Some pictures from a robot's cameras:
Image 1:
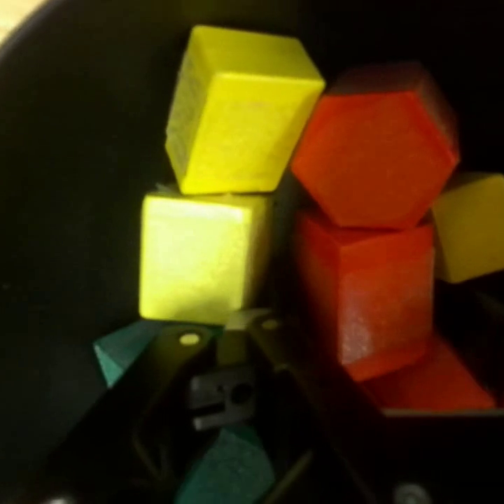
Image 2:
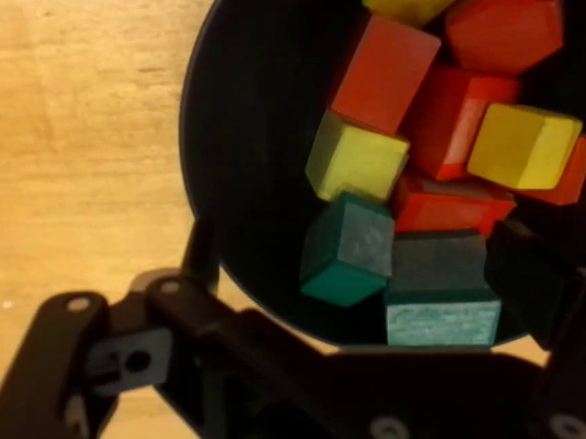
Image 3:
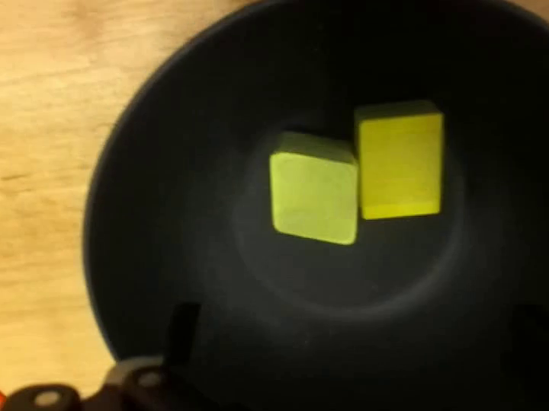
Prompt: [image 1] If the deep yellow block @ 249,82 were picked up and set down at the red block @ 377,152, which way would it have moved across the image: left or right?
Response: Right

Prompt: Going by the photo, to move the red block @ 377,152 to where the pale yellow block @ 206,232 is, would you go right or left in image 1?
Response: Left

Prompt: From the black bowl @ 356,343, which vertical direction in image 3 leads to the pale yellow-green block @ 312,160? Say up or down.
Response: Up

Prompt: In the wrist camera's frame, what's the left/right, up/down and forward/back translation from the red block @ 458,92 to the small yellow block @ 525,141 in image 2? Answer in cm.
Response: Right: 2.1 centimeters, down: 1.9 centimeters, back: 0.8 centimeters

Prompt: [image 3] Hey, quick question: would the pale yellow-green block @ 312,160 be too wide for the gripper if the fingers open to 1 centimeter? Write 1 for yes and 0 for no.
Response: 1

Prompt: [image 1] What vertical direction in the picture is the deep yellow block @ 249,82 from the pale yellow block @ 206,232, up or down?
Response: Up

